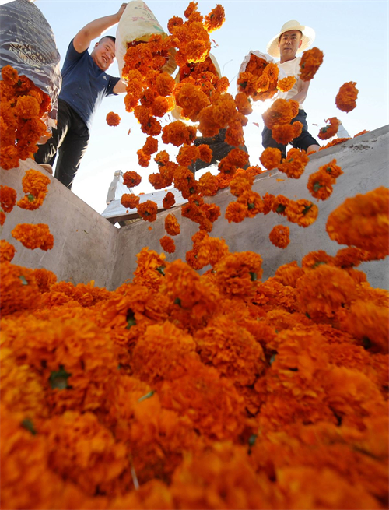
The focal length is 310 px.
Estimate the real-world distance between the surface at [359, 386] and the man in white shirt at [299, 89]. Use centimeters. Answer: 193.2 centimeters
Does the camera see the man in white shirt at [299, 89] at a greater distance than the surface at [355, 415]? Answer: yes
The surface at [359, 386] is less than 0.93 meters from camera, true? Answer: yes
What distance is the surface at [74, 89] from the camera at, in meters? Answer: 1.949 meters
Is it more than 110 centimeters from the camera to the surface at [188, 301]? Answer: no
